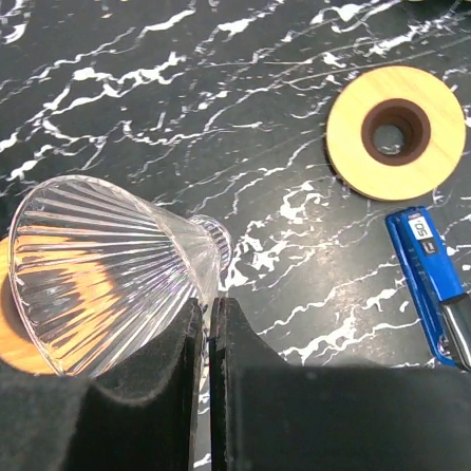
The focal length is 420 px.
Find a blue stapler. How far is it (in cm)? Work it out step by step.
Pixel: (453, 326)
Edge pixels: (406, 209), (469, 369)
Size in the image = √((469 − 406)² + (369 − 209)²) = 172 px
Physical size ≈ 14.2 cm
Distance = focal length × physical size / size in the image = 420 × 14.2 / 172 = 34.7 cm
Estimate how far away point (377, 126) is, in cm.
38.7
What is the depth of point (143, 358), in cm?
8.8
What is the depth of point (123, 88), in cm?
42.2
